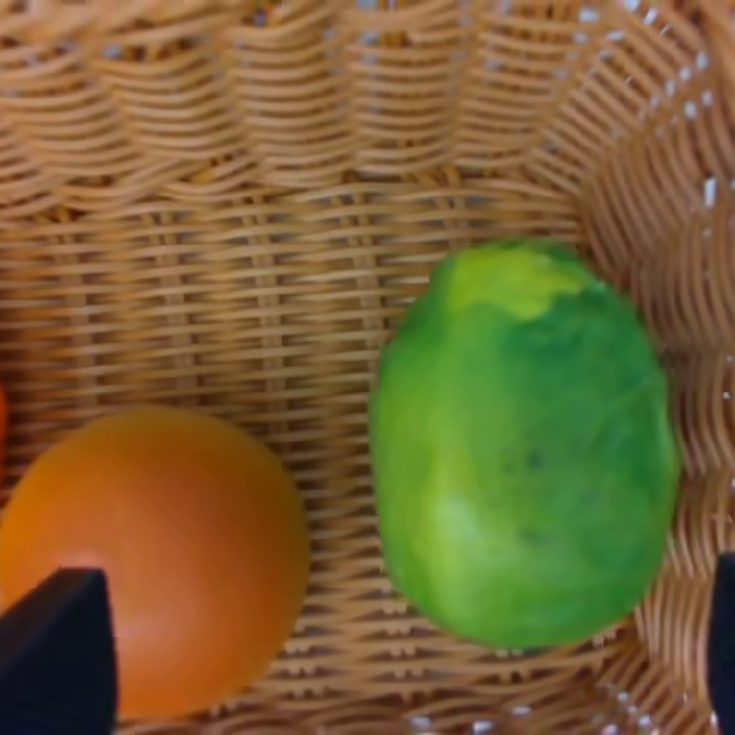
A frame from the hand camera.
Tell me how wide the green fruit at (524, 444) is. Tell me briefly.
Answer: In reality, the green fruit at (524, 444) is 0.063 m wide.
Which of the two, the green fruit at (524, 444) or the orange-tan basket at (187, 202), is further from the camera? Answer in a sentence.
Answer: Of the green fruit at (524, 444) and the orange-tan basket at (187, 202), the one sitting further away is the orange-tan basket.
